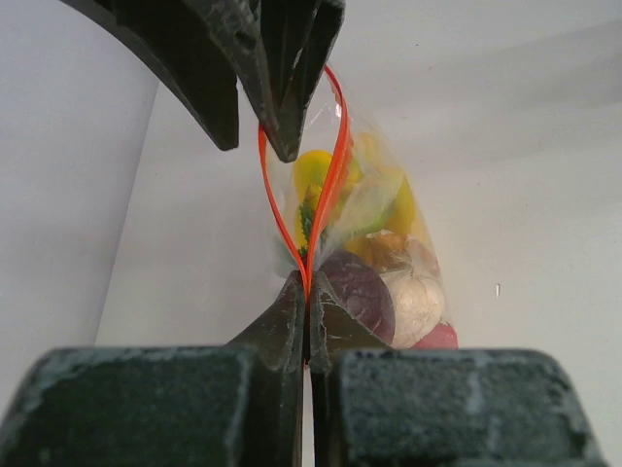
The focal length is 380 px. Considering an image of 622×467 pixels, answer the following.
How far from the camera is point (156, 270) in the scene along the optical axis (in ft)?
1.746

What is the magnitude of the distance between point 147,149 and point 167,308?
30.4cm

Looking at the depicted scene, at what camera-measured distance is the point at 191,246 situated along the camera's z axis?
20.47 inches

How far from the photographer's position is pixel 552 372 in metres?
0.033

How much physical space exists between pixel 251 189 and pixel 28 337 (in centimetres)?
33.8

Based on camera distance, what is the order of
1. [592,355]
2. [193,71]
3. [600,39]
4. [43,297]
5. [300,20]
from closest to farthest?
[300,20], [193,71], [592,355], [600,39], [43,297]

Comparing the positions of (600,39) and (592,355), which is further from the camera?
(600,39)

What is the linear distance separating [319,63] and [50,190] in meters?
0.499

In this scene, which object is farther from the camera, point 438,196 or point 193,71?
point 438,196

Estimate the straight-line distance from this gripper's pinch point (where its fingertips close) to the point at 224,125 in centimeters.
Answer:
10.8

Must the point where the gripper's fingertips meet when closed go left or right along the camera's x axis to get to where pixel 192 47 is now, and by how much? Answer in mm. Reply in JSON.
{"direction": "left", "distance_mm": 53}

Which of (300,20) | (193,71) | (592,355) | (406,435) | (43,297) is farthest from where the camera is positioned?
(43,297)

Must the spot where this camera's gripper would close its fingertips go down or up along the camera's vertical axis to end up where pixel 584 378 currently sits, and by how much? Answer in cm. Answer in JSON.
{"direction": "down", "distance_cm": 9.3}

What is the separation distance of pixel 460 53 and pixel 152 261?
0.490 m

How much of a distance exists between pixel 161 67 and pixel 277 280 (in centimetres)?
30.3

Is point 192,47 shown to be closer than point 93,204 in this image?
Yes

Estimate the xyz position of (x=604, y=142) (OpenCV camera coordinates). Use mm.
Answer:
(266, -84, 342)

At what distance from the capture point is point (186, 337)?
468 millimetres

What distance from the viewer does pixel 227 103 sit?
0.201 meters

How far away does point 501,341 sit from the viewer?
1.051 feet

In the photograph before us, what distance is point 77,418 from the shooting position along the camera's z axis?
0.031 metres

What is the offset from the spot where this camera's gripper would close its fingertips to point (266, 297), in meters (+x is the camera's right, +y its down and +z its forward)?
(-0.052, 0.054, 0.289)

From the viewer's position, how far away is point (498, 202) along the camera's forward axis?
1.193 ft

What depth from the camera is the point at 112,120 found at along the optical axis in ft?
2.046

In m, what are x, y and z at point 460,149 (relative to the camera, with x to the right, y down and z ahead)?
(0.156, -0.090, 0.401)

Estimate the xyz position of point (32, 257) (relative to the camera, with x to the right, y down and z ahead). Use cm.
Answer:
(-36.7, 3.0, 48.8)

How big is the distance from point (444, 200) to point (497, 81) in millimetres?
151
